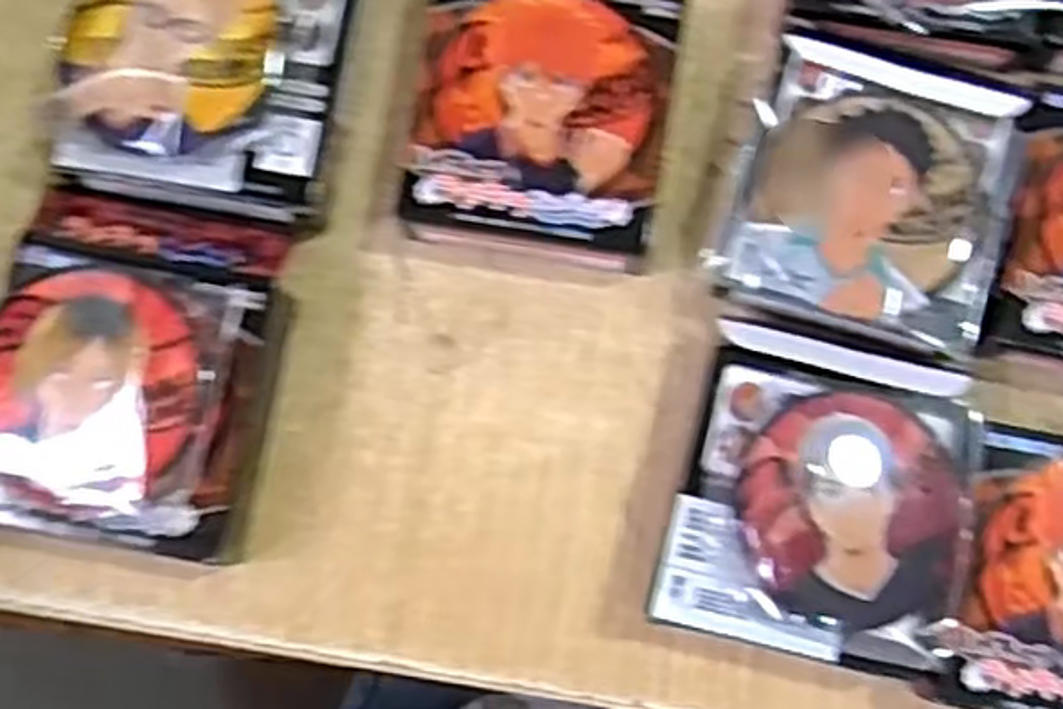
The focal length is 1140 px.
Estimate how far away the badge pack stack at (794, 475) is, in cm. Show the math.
Endpoints: (864, 351), (789, 653)
Physical size ≈ 7.7 cm
Size in pixels = √((864 − 789)² + (653 − 351)²) = 311 px
Distance = focal length × physical size / size in pixels = 1140 × 7.7 / 311 = 28.2 cm
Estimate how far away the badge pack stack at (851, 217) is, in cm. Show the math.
Endpoints: (741, 165), (1004, 234)
Physical size ≈ 7.0 cm
Size in pixels = √((1004 − 741)² + (234 − 165)²) = 272 px
Distance = focal length × physical size / size in pixels = 1140 × 7.0 / 272 = 29.3 cm
